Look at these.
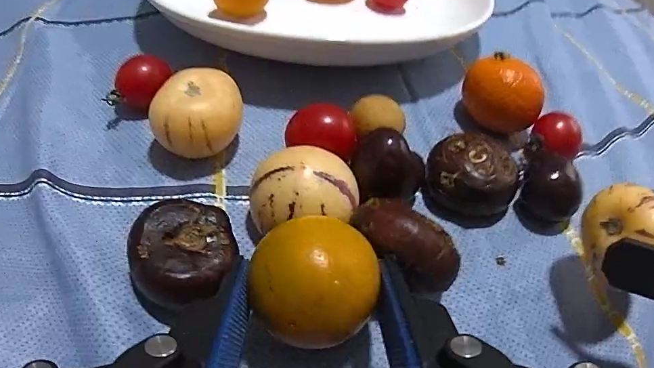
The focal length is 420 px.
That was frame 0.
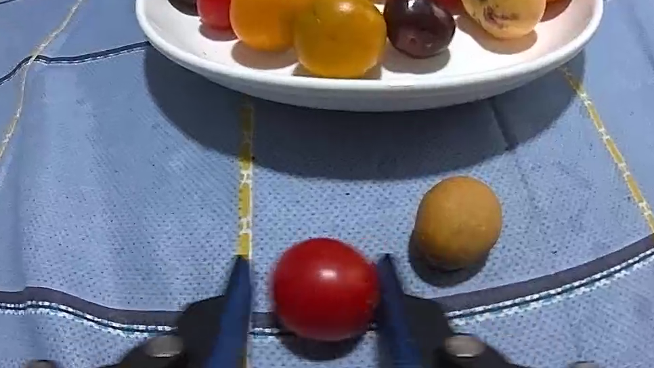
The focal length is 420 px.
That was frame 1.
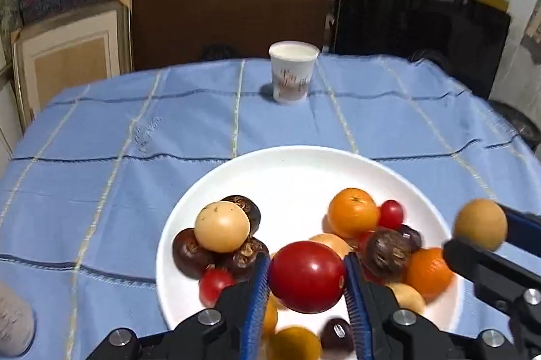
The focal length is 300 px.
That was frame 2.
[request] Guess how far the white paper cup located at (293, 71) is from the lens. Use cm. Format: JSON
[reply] {"value_cm": 40.2}
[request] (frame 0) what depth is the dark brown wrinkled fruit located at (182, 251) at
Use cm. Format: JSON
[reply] {"value_cm": 13.1}
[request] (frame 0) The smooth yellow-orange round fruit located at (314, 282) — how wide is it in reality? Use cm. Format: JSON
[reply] {"value_cm": 3.5}
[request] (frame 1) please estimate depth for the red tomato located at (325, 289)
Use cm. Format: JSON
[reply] {"value_cm": 10.3}
